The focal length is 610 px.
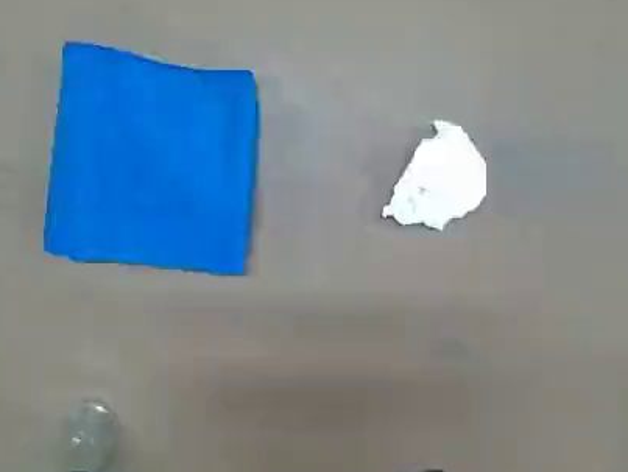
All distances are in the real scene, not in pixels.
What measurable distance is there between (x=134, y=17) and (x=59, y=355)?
1.086 feet

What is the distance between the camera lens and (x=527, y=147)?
58.4cm

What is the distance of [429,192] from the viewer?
0.557 m

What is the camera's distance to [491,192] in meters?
0.585

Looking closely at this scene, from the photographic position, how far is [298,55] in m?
0.574

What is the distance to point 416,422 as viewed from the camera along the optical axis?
59.6cm

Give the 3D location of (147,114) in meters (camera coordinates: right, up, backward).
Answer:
(-0.148, 0.107, -0.542)

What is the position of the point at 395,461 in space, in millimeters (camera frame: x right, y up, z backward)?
(83, -231, -597)

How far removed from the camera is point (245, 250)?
0.553 metres

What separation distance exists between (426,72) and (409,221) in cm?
13.9

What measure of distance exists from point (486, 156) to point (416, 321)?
17.1 centimetres

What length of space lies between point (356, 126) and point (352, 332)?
197 millimetres

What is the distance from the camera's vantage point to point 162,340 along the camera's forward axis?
1.922ft

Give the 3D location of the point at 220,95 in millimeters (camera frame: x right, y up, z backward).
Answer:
(-84, 124, -552)

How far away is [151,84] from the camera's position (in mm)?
544

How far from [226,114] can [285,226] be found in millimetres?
117

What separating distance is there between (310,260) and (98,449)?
28.3 cm

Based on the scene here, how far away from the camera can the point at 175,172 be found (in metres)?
0.544
